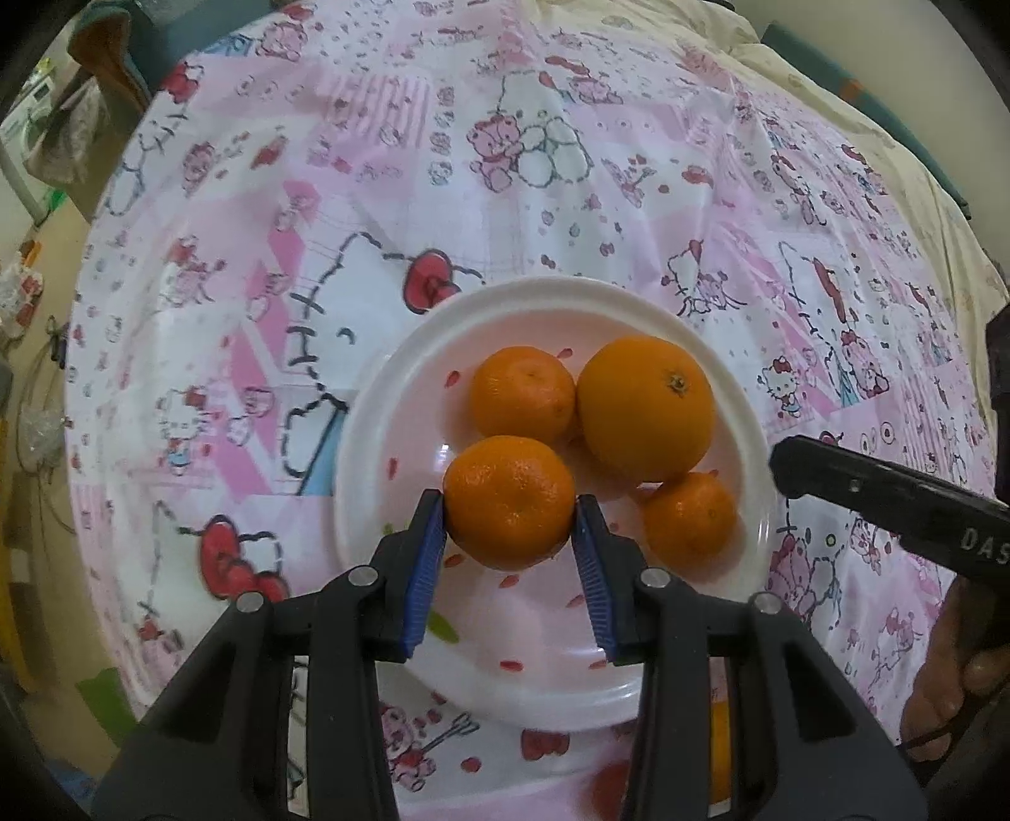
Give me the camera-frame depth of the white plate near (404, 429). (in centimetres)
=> It's 15.3 cm away.
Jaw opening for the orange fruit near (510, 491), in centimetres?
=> 3.9 cm
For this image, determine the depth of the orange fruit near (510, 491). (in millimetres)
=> Looks like 109 mm.
